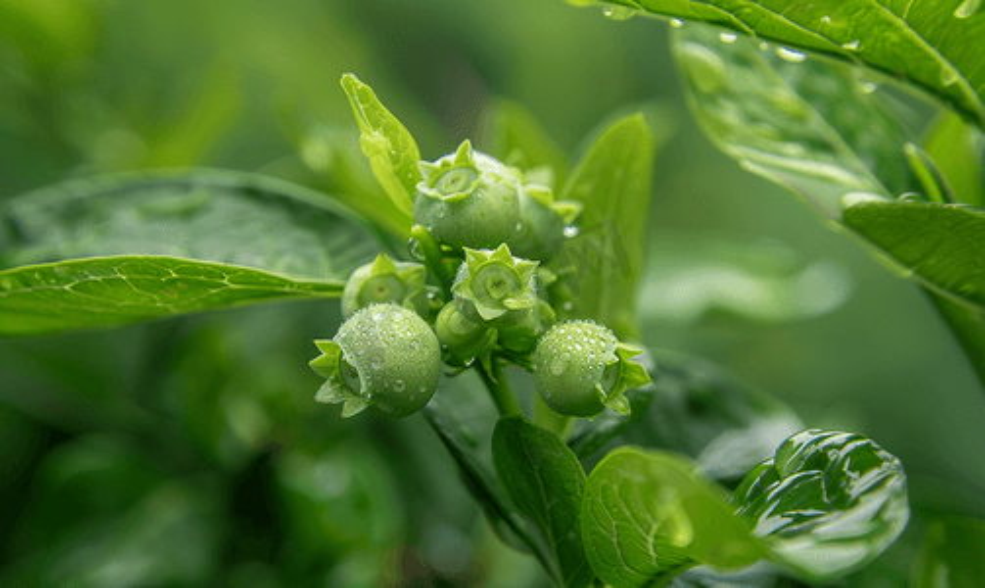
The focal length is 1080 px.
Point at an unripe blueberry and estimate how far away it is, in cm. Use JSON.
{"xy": [380, 363], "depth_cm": 9.3}
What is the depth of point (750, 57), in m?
0.13
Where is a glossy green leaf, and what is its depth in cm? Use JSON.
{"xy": [794, 118], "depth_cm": 12.7}
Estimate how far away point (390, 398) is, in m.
0.09
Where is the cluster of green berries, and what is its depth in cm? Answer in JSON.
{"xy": [472, 302], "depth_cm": 9.5}
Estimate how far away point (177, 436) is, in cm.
16.6
